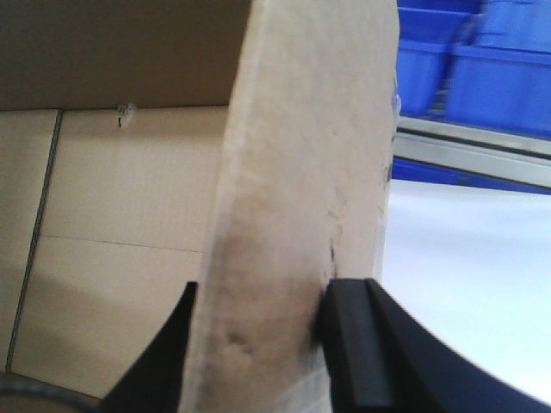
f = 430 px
How far is the spot at pixel x=354, y=130 from where the picture was taken?
13.9 cm.

The spot at pixel x=274, y=252 vs the spot at pixel x=197, y=224, which is nearer the lens?
The spot at pixel x=274, y=252.

What distance is the spot at pixel x=172, y=23 from the camera at?
25.8 cm.

Give me the direct distance from the spot at pixel x=369, y=268 to the spot at pixel x=172, y=23.
18.4 cm.

How far from the spot at pixel x=466, y=317 is the spot at pixel x=354, y=130?
50.9 cm.

From this vantage point, how far off is the spot at pixel x=369, y=268?
20.5 cm.

